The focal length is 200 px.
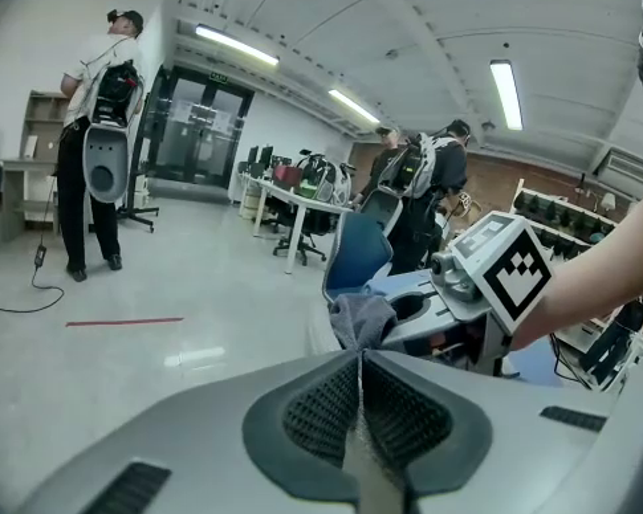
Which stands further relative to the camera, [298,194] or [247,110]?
[247,110]

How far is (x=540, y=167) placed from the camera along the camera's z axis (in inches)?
80.56

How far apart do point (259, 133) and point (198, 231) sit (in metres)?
3.102

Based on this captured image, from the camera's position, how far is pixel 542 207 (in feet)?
5.738

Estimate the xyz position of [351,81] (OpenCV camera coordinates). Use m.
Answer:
(0.416, -3.177, 2.898)

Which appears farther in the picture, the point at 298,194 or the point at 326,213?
the point at 326,213

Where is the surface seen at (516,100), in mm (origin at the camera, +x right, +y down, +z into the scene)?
(1966, -1706, 1151)

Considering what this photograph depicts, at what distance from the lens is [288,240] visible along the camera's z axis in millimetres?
2752

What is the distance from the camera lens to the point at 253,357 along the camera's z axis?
1.043 meters

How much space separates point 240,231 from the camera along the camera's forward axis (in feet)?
9.774

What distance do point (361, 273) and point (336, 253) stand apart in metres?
0.281

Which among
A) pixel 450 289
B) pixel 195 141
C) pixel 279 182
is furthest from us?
pixel 195 141

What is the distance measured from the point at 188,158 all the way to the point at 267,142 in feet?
5.936

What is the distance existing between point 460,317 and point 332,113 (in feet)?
18.417

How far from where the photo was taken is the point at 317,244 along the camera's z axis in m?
3.118

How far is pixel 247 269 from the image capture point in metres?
1.956

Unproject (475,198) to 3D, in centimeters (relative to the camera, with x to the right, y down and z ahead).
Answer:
(287.9, -114.2, 302.6)

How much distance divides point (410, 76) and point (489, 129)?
1431mm

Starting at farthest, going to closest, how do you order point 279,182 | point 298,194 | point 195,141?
point 195,141 → point 279,182 → point 298,194

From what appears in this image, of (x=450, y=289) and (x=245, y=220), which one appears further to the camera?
(x=245, y=220)

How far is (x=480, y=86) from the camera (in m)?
1.628

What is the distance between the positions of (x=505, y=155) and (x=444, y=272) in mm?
4354

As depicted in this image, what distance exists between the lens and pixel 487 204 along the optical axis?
285.8cm
